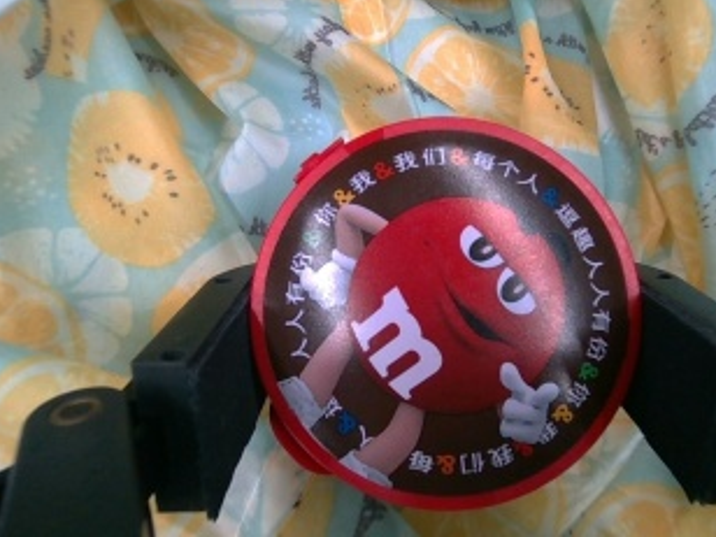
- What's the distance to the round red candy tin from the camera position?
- 80 mm
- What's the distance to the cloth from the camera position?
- 125 mm
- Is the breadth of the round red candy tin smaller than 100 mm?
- yes
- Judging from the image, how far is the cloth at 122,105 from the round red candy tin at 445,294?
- 98 mm
